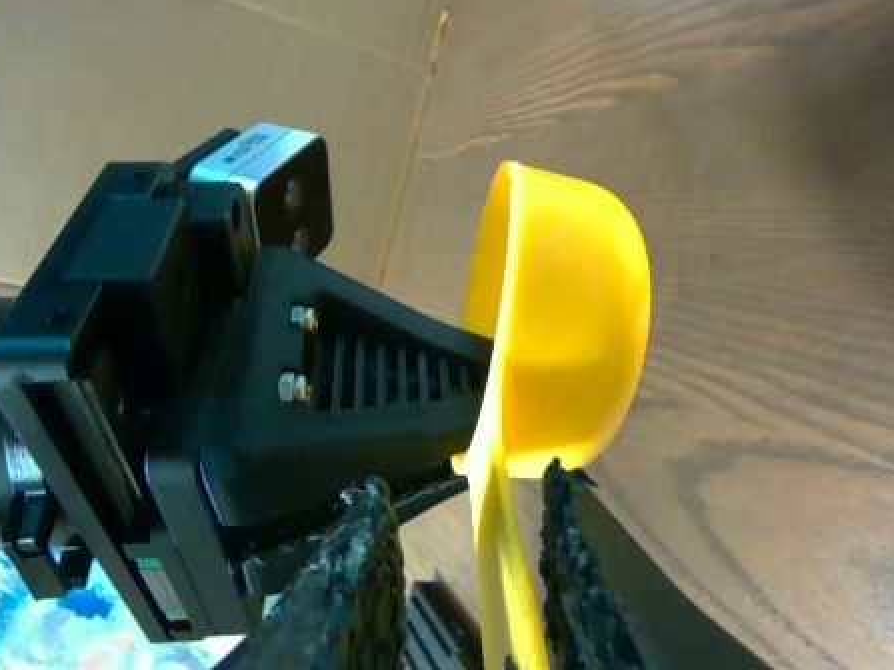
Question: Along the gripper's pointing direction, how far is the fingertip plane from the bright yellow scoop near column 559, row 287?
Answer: 39 mm

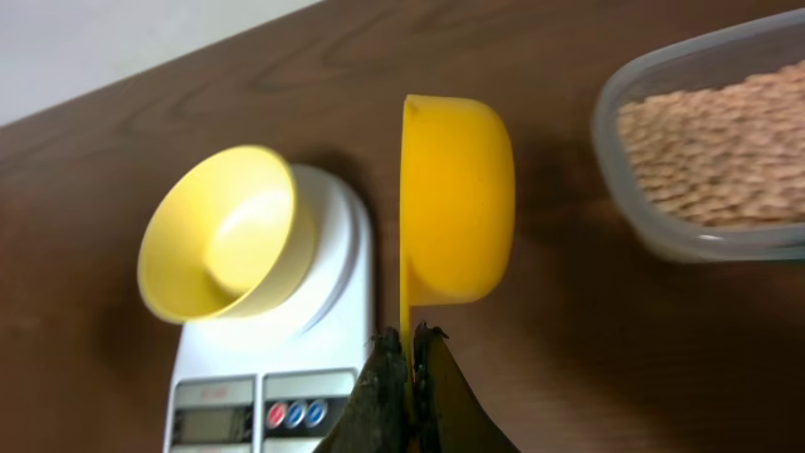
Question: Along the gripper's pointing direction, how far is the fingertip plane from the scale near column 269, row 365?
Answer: 133 mm

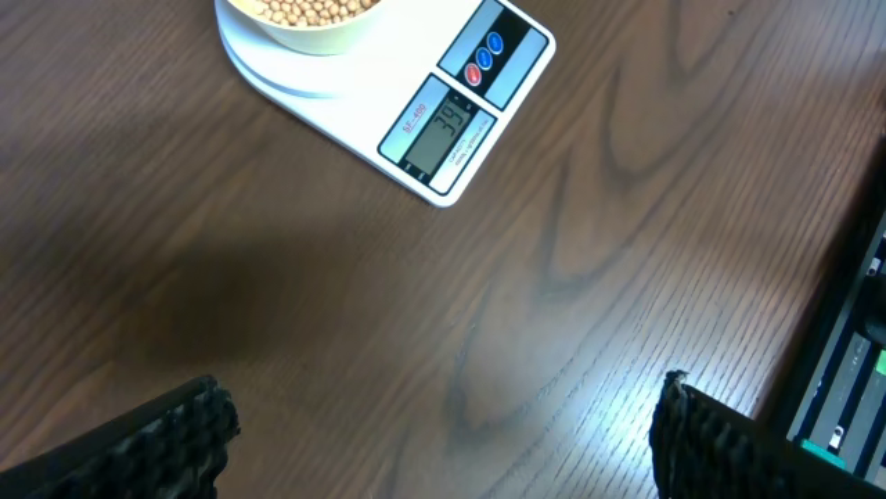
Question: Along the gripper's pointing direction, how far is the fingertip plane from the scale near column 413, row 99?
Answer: 244 mm

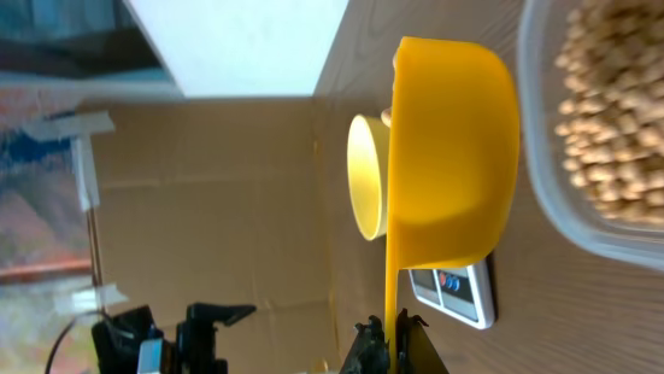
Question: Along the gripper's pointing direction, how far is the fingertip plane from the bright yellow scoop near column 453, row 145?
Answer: 16 mm

